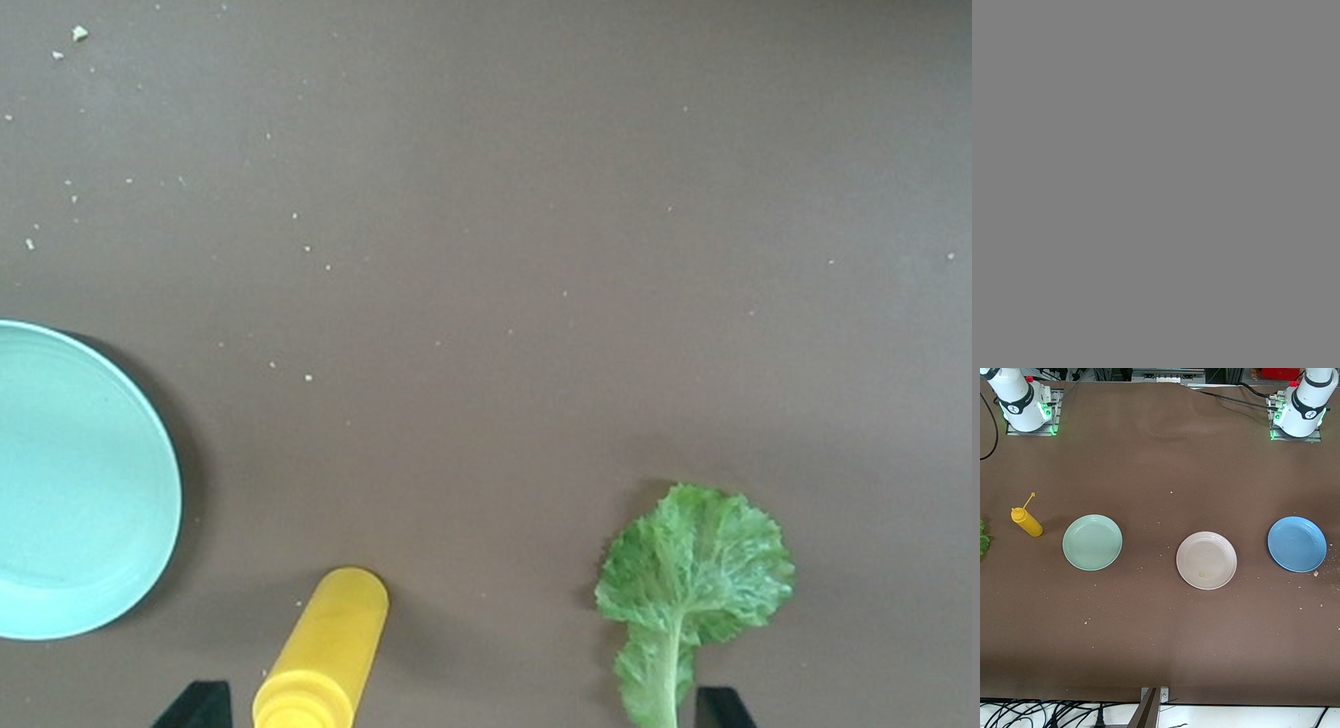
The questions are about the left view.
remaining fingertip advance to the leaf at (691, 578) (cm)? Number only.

31.9

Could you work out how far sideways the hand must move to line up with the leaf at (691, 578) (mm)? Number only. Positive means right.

119

